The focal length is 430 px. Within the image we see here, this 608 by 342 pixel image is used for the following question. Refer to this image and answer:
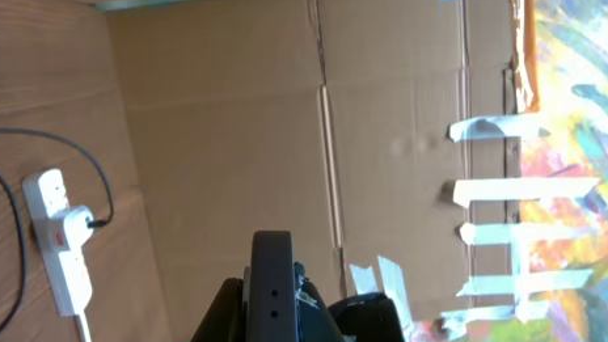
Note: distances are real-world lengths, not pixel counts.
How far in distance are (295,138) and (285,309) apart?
868 mm

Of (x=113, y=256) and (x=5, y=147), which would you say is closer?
(x=5, y=147)

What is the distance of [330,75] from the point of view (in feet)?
2.964

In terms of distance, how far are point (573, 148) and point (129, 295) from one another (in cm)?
99.6

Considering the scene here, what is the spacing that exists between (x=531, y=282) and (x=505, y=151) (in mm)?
338

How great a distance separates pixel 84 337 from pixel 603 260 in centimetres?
112.5

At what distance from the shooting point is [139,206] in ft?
3.052

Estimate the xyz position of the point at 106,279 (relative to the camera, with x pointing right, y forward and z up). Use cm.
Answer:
(-34.8, 73.6, -19.2)

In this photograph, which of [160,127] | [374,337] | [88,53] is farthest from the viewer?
[160,127]

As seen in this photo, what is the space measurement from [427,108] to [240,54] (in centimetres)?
41.9

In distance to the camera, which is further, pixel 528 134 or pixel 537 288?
pixel 537 288

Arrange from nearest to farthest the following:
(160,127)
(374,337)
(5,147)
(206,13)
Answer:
1. (374,337)
2. (5,147)
3. (206,13)
4. (160,127)

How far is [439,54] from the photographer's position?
0.904m

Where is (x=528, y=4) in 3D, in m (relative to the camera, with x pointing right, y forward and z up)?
(0.460, 0.883, 0.342)

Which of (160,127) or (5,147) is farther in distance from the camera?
(160,127)

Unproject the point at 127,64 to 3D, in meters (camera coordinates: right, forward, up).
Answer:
(-0.377, 0.875, 0.227)

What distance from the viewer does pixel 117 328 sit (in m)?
0.757

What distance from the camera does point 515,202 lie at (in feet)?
3.301

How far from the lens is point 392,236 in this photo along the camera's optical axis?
3.323 ft

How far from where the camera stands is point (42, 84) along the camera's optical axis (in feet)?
1.953

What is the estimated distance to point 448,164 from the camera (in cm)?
97.2

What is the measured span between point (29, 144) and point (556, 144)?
1022mm

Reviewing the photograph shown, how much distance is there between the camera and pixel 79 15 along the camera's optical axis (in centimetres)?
73.0
